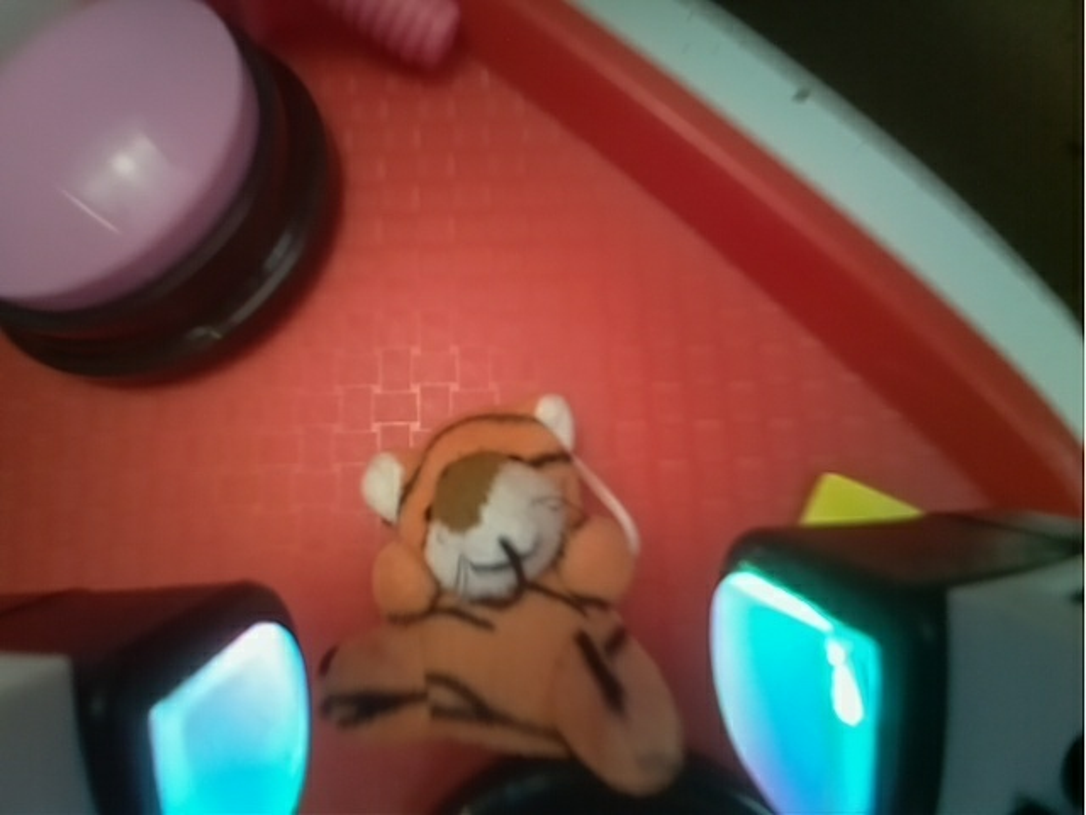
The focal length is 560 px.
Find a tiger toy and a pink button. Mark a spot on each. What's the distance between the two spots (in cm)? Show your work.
Tiger toy: at (501, 629), depth ~ 8.4 cm
Pink button: at (128, 162), depth ~ 9.4 cm
Gap across the image ~ 10.3 cm
Depth gap = 9.4 - 8.4 = 1.0 cm
Total distance = sqrt(gap across the image**2 + depth gap**2) = sqrt(10.3**2 + 1.0**2) = 10.3 cm
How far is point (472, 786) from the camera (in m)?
0.102
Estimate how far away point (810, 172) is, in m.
0.132
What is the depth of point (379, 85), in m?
0.134
